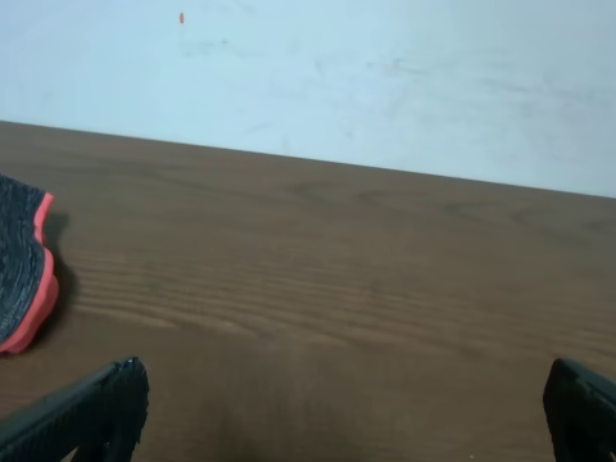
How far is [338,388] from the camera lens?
288 millimetres

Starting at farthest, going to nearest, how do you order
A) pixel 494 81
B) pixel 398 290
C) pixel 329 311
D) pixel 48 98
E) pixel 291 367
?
pixel 48 98, pixel 494 81, pixel 398 290, pixel 329 311, pixel 291 367

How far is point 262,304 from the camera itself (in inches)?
13.83

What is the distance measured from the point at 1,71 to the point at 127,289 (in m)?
0.441

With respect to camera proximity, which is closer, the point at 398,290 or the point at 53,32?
the point at 398,290

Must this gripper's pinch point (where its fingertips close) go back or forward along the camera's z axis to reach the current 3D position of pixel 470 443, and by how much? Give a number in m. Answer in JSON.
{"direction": "forward", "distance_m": 0.164}

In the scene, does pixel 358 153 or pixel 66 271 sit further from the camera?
pixel 358 153

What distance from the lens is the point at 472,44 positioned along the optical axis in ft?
1.707

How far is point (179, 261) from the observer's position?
392mm

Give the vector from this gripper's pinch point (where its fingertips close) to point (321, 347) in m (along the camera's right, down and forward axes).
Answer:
(0.004, 0.055, 0.223)

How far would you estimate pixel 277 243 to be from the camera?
1.411ft

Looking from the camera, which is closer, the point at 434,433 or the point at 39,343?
the point at 434,433

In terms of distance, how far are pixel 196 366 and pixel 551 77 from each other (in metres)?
0.555

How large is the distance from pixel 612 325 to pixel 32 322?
1.548ft

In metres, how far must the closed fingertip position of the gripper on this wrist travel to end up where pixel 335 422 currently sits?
0.193

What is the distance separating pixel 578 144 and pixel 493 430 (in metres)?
0.483

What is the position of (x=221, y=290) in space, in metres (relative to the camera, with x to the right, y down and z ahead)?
(-0.073, 0.051, 0.363)

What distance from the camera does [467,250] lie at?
45.0 cm

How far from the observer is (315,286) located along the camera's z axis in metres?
0.376

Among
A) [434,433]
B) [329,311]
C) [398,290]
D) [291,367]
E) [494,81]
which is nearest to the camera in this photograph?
[434,433]

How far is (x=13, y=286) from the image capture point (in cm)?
28.0

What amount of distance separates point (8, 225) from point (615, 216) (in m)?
0.701

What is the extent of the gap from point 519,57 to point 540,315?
1.141ft

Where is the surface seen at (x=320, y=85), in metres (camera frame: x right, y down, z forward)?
(0.018, -0.197, 0.564)

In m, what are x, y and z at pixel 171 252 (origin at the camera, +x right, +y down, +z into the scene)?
(-0.127, 0.020, 0.402)

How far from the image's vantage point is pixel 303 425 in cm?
26.3

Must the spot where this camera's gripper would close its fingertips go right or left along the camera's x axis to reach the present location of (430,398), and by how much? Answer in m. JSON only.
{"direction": "right", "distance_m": 0.080}
